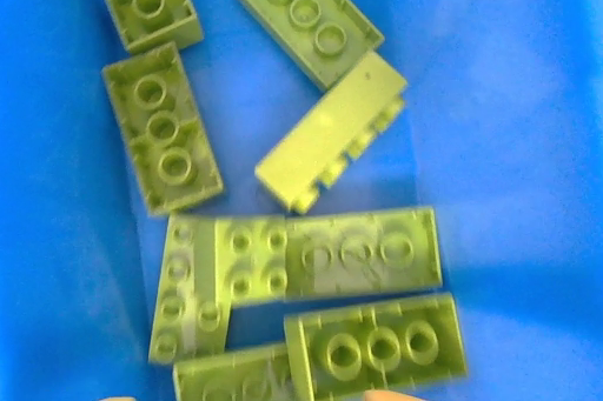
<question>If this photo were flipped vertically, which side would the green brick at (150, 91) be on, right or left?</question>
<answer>Left.</answer>
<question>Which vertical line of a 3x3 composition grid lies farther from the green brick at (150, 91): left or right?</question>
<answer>Right.</answer>
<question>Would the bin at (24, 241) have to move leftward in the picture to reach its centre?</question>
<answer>No.</answer>
